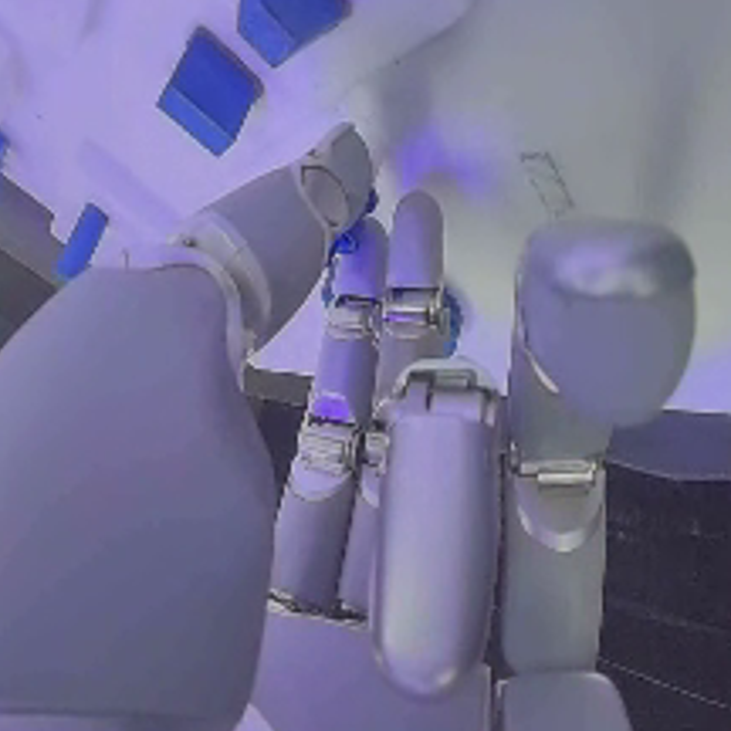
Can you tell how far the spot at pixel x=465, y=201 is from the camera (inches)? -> Roughly 5.2 inches from the viewpoint.
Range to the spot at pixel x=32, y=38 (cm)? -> The depth is 12.6 centimetres.
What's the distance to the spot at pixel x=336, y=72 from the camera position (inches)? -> 4.0 inches from the camera.
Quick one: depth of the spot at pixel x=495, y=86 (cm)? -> Roughly 9.8 centimetres.
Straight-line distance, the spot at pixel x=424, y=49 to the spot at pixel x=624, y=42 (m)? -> Straight line: 0.043 metres.
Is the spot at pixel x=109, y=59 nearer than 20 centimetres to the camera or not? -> yep
